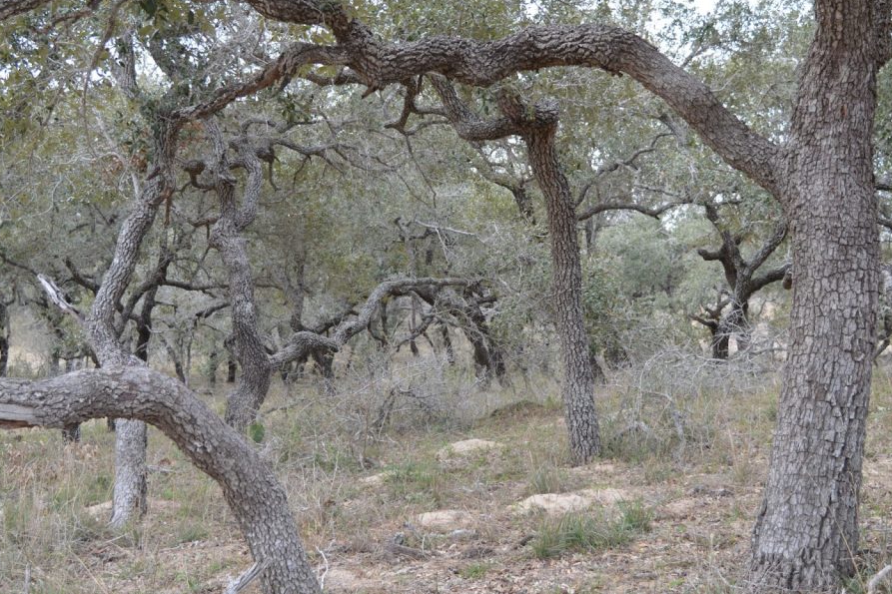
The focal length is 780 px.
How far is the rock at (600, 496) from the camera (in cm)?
602.0
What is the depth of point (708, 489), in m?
5.98
